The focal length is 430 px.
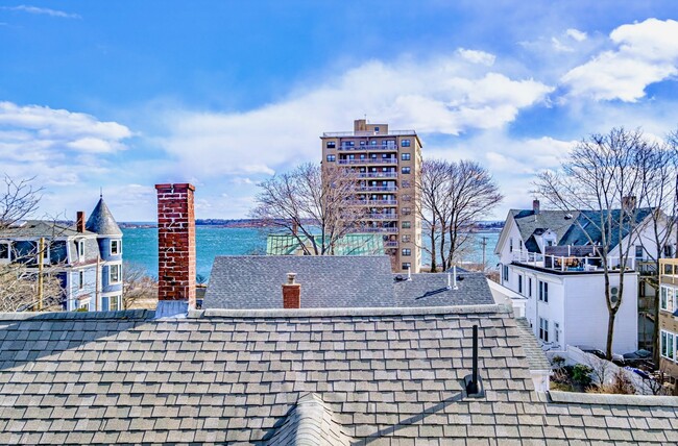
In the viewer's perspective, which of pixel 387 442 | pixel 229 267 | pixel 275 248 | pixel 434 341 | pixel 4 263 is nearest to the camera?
pixel 387 442

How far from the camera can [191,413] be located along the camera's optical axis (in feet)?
15.3

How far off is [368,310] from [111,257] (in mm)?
27783

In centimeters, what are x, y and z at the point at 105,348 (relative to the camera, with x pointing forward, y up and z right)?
(539, -157, -290)

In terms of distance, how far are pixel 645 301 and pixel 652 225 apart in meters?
4.84

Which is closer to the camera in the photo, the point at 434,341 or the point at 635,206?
the point at 434,341

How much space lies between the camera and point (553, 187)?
2448 centimetres

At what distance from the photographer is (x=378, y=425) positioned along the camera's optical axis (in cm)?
453

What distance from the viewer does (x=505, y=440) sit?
173 inches

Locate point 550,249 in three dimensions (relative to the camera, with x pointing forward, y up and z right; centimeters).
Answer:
(2572, -158, 1255)

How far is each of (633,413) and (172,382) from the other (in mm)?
5128

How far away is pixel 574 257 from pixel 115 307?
2857cm

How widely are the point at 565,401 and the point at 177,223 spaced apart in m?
5.40

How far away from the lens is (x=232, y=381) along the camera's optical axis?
4961 millimetres

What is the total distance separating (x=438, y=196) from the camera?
120ft

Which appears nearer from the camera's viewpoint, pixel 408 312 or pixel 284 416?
pixel 284 416

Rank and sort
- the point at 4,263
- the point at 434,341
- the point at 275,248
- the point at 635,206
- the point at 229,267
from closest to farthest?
the point at 434,341, the point at 229,267, the point at 4,263, the point at 635,206, the point at 275,248

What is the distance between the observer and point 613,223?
26438 mm

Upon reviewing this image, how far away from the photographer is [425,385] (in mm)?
4898

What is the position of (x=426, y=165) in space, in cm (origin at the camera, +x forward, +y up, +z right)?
(3862, 516, 777)

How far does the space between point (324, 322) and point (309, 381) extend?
88 centimetres

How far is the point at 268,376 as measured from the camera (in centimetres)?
500

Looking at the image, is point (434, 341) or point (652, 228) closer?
point (434, 341)
